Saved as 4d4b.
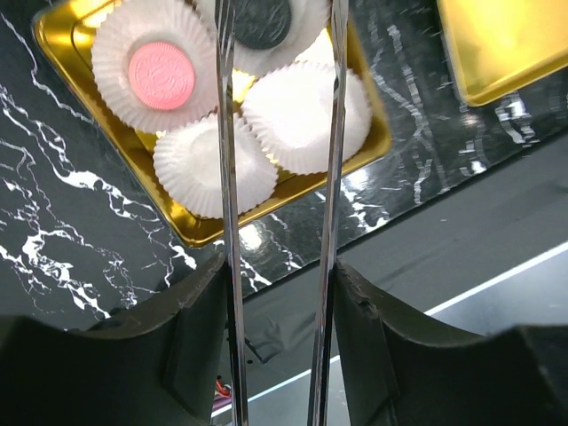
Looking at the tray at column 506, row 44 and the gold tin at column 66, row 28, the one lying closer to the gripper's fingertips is the gold tin.
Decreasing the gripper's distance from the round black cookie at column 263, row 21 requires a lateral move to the left.
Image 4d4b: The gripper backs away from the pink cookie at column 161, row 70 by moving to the right.
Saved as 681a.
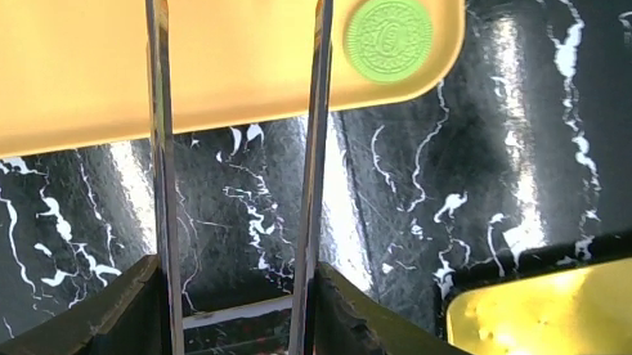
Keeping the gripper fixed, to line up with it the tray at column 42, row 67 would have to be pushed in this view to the right.
